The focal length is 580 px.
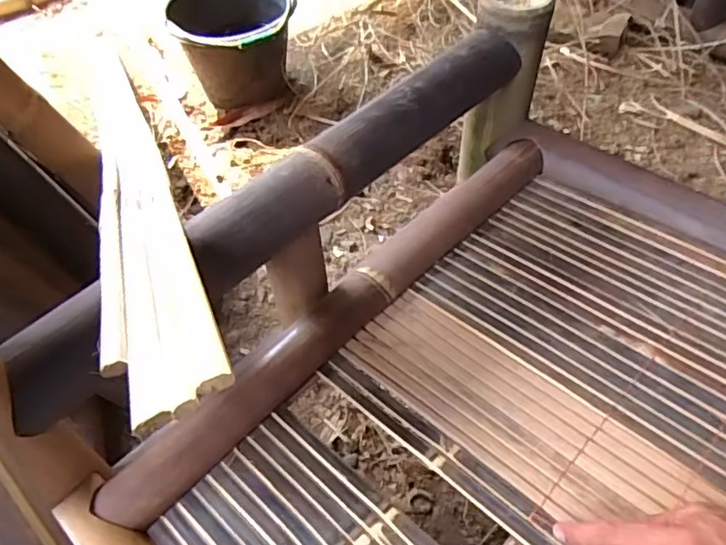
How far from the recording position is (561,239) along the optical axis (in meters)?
0.63

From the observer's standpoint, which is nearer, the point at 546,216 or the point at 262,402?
the point at 262,402

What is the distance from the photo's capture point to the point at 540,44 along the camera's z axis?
2.058 ft

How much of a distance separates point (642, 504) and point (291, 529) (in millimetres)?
265

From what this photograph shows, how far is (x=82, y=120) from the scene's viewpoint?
4.156 feet

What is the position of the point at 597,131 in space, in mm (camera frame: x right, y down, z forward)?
(486, -291, 1229)

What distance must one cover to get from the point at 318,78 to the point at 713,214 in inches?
36.48

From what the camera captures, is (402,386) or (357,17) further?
(357,17)

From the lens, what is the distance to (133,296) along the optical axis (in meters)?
0.37

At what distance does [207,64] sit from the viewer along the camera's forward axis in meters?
1.19

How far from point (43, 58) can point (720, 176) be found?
1.55 metres

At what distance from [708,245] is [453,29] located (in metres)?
0.98

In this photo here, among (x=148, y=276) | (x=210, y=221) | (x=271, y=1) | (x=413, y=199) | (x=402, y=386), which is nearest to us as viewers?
(x=148, y=276)

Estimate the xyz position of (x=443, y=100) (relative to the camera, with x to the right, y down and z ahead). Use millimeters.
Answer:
(79, -169, 580)

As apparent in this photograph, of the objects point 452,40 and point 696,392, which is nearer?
point 696,392

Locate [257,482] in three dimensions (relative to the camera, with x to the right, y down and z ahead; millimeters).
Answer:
(-86, 172, 474)

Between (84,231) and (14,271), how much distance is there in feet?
0.46

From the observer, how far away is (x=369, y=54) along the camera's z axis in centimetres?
136.7

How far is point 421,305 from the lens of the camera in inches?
22.88

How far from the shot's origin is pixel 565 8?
1379 mm

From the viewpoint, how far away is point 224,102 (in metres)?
1.29

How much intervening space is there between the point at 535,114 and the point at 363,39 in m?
0.45

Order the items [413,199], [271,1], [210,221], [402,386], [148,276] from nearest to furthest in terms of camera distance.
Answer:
[148,276] < [210,221] < [402,386] < [413,199] < [271,1]
